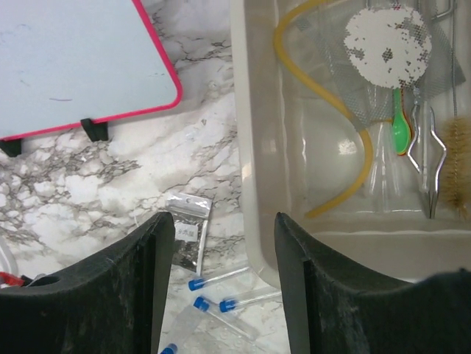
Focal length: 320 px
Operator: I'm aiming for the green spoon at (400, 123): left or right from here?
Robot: Right
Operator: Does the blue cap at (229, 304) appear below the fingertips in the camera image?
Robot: Yes
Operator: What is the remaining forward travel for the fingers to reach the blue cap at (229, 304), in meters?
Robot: ~0.048 m
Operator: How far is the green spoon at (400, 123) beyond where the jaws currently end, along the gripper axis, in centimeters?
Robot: ~15.9 cm
